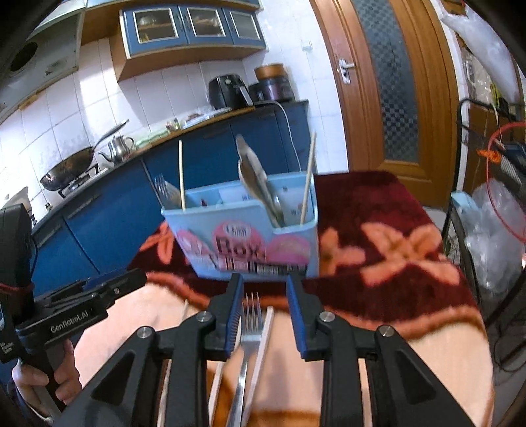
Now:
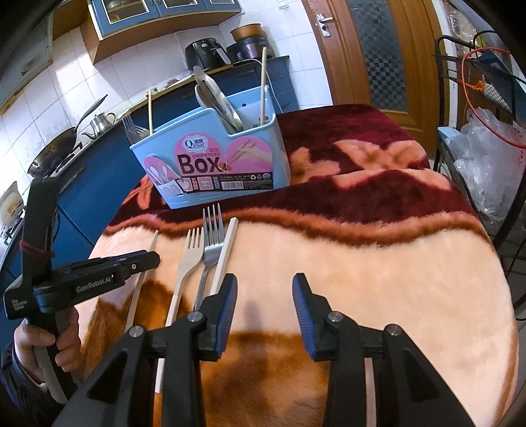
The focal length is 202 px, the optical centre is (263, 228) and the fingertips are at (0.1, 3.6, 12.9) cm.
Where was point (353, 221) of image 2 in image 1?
[375, 320]
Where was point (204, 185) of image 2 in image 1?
[240, 266]
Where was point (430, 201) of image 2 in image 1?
[440, 297]
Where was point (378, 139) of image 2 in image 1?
[401, 224]
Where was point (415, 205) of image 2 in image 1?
[427, 302]
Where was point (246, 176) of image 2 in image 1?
[282, 265]
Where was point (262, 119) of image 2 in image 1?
[303, 211]
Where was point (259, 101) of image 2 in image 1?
[302, 194]
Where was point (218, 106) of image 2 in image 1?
[259, 187]
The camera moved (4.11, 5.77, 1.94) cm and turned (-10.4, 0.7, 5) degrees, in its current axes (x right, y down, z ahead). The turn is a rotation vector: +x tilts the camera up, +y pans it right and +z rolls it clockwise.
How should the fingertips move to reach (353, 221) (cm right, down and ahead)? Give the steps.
Match in image 1: (375, 320)
Lens distortion: too large to triangulate
Depth by eye ≈ 16.0 cm
Right of the camera ≈ 7.6 cm
Down from the camera ≈ -0.5 cm
Offset = (right, down, depth) − fingertips = (7.6, -0.5, 16.0) − (0.1, 3.6, 12.9) = (7.5, -4.1, 3.1) cm
Between the fingers? no
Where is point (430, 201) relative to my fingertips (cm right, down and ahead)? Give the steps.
Match in image 1: (440, 297)
Lens distortion: too large to triangulate
Depth by eye ≈ 14.3 cm
Right of the camera ≈ 16.1 cm
Down from the camera ≈ -2.6 cm
Offset = (right, down, depth) − fingertips = (16.1, -2.6, 14.3) − (0.1, 3.6, 12.9) = (16.0, -6.2, 1.4) cm
Between the fingers? no
